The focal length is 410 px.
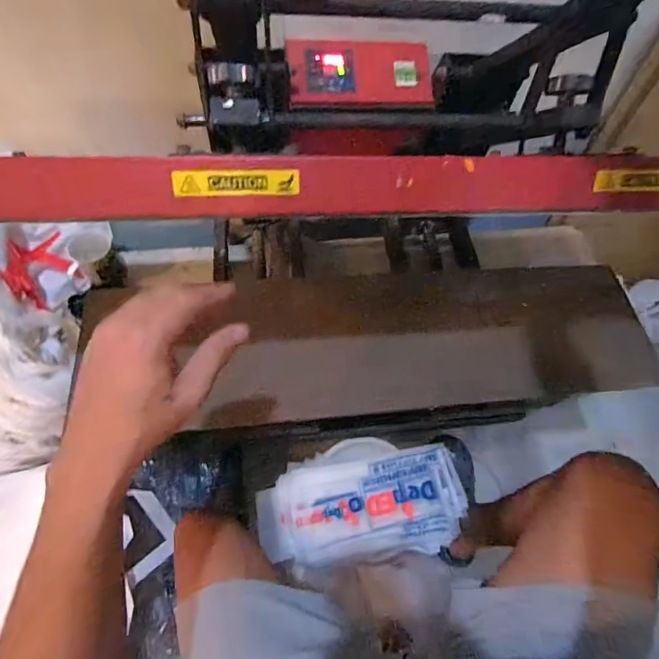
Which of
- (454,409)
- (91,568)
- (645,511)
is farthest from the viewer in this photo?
(454,409)

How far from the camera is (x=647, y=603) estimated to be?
468mm

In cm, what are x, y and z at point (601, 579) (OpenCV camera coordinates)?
(31.7, 29.1, 48.3)

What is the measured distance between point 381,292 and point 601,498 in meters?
0.615

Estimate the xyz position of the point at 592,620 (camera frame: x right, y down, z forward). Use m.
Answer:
(0.299, 0.330, 0.470)

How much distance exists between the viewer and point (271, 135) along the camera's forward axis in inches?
27.96

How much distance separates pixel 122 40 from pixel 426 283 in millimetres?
837

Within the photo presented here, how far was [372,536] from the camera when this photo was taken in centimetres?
71.5

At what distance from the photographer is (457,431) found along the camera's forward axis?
1146mm

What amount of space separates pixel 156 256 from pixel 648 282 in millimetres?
1469

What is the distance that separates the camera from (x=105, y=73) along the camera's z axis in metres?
0.883

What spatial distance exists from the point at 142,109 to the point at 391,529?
1.028 metres

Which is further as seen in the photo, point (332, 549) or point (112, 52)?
point (112, 52)

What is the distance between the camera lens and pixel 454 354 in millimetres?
1028

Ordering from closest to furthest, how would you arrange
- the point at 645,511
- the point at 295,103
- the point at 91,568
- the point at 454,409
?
the point at 91,568, the point at 645,511, the point at 295,103, the point at 454,409

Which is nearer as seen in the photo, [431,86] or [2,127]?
[431,86]

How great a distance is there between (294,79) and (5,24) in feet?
1.931

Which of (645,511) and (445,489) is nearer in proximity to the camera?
(645,511)

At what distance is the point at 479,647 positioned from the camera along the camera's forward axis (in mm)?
540

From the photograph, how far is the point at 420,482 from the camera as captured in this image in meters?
0.742

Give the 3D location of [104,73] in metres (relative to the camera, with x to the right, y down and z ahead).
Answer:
(-0.480, -0.545, 0.883)

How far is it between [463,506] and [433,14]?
2.378ft

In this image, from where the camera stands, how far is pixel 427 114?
0.739m
